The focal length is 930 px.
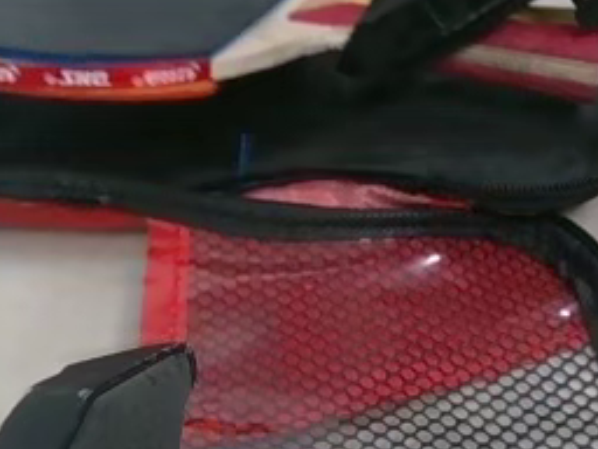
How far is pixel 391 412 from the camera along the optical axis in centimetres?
20.0

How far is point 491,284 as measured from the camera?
229 millimetres

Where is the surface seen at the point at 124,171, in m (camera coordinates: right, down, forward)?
(-0.050, -0.015, 0.283)

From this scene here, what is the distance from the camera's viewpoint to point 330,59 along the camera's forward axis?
0.986 ft

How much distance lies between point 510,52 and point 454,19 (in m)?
0.02

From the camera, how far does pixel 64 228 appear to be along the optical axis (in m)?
0.27

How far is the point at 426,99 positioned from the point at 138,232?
98mm

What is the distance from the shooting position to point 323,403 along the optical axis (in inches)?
8.01

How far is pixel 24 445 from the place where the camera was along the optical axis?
0.07 meters

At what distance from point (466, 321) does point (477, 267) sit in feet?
0.06

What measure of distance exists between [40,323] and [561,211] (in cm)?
14.2

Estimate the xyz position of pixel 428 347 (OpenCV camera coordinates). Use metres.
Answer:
(0.030, 0.029, 0.214)

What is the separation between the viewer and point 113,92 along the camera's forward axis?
25.8 cm

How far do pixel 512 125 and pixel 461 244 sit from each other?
0.06 metres

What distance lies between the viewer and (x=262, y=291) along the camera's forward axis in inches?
9.13

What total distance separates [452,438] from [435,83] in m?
0.13

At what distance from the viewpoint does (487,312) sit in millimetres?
222

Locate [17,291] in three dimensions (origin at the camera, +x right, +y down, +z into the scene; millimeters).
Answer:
(-73, 18, 255)
